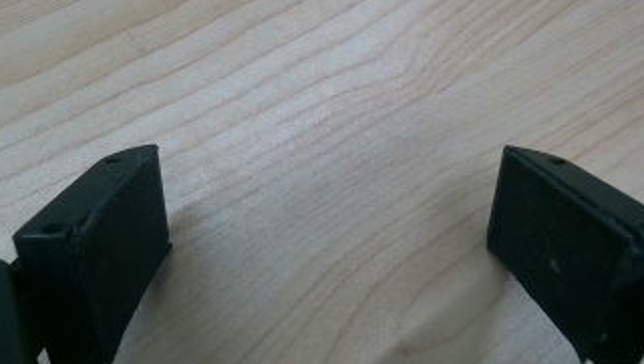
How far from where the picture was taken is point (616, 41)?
14.4cm

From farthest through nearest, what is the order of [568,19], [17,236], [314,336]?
[568,19]
[314,336]
[17,236]

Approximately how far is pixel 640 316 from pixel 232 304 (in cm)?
8.4

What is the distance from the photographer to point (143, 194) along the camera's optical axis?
0.288ft

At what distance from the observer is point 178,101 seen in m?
0.129

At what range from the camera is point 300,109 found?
129mm

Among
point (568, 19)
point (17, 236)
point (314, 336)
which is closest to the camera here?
point (17, 236)

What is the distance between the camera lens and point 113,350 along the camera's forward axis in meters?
0.076

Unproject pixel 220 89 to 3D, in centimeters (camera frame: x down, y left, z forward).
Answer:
(-2.8, 3.0, 13.0)

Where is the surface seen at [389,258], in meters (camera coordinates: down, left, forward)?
(0.020, -0.017, 0.114)

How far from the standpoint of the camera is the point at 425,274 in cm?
11.3

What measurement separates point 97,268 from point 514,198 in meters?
0.084

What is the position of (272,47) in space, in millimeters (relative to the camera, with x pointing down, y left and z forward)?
(-42, 16, 137)

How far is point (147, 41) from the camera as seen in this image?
13.4 centimetres

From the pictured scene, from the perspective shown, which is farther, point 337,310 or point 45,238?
point 337,310

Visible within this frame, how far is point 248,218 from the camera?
11.7 centimetres

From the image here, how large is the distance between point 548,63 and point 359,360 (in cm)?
10.7

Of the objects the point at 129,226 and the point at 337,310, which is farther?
the point at 337,310

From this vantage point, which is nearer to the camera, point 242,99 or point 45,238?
point 45,238

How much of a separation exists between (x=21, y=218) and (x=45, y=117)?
0.030 meters

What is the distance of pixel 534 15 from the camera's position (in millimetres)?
148

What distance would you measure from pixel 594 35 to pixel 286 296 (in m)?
0.128
